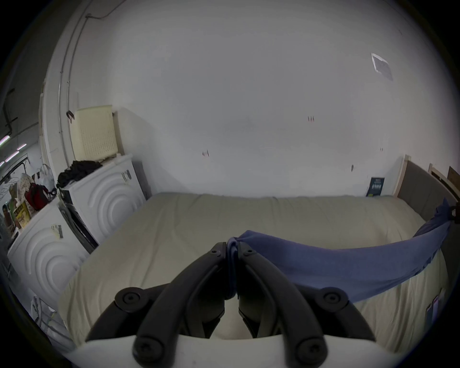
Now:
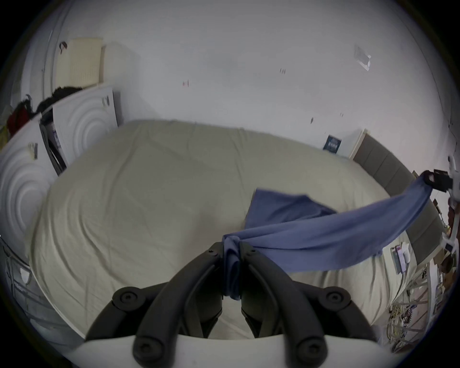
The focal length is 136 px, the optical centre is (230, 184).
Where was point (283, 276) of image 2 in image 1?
on the gripper
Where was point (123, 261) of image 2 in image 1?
out of view
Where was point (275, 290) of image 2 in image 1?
on the gripper
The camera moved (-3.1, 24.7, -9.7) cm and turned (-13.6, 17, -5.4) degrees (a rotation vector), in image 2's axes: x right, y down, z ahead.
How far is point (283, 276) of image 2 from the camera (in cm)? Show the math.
In image 1: it moves with the camera, so can't triangulate
Depth ≈ 5.9 cm
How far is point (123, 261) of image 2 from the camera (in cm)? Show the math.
In image 1: out of view, so can't triangulate
Depth ≈ 22.2 cm
